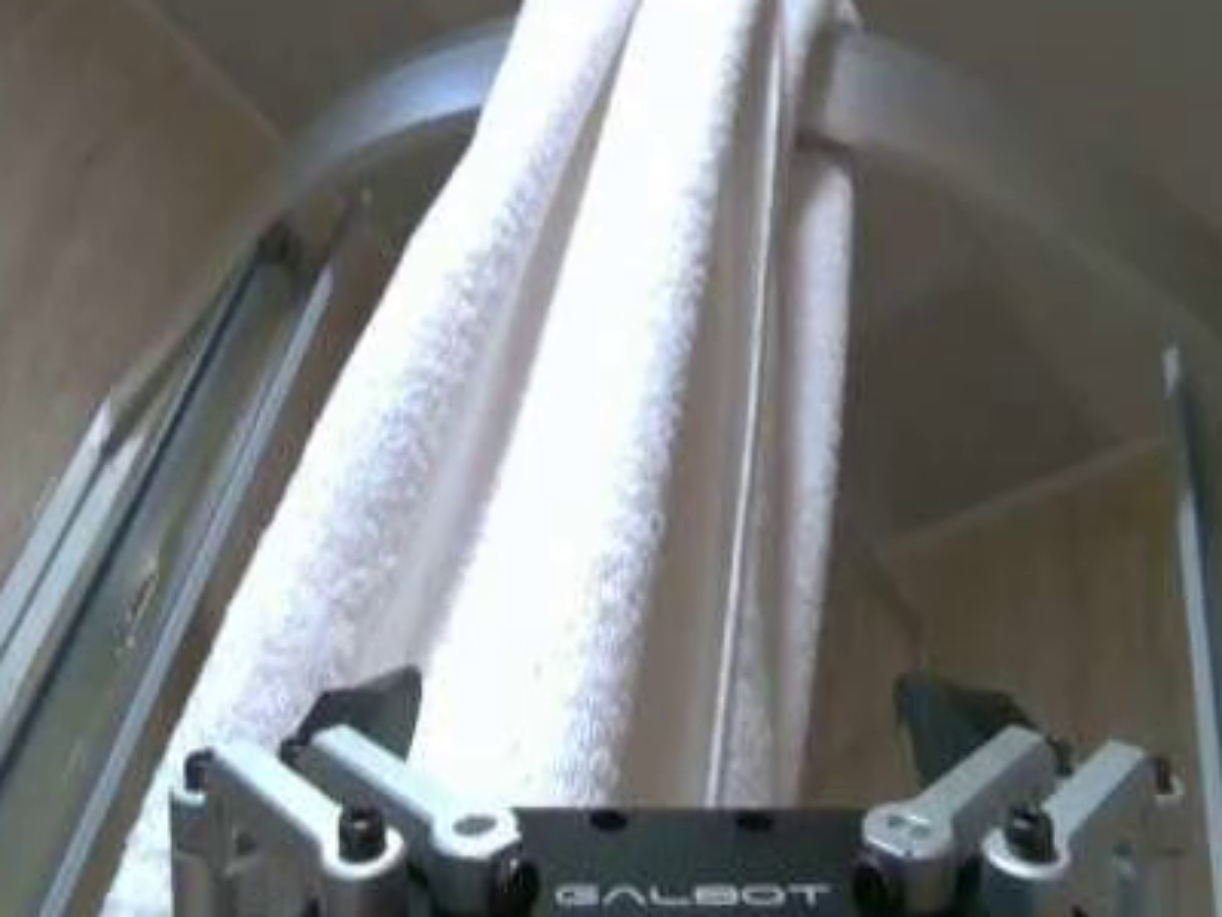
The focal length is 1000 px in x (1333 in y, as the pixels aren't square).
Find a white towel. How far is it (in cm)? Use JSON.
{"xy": [514, 521], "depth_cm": 30.8}
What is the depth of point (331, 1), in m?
1.052
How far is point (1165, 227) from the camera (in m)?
0.546
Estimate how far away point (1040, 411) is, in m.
1.134
